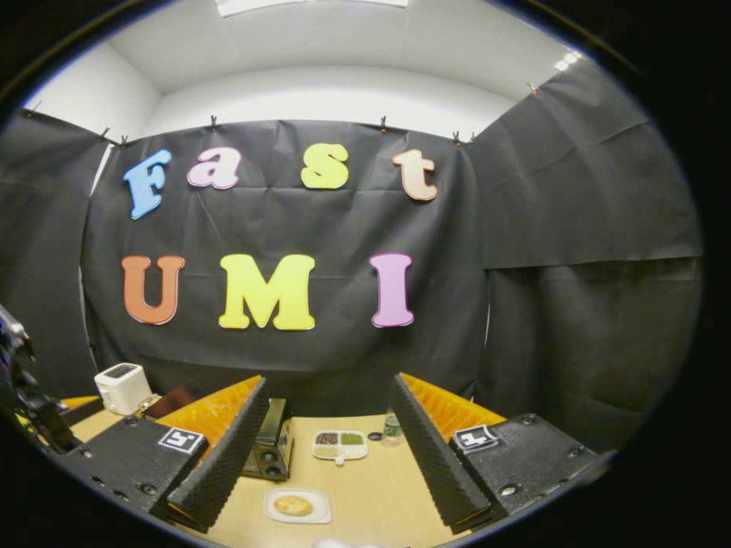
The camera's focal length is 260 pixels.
the surface at (x=475, y=128) depth: 109.5 cm
the surface at (x=144, y=243) depth: 66.2 cm
the surface at (x=195, y=282) depth: 75.1 cm
the surface at (x=408, y=125) depth: 101.0 cm
the surface at (x=432, y=136) depth: 102.2 cm
the surface at (x=528, y=233) depth: 75.5 cm
the surface at (x=410, y=216) distance to camera: 97.2 cm
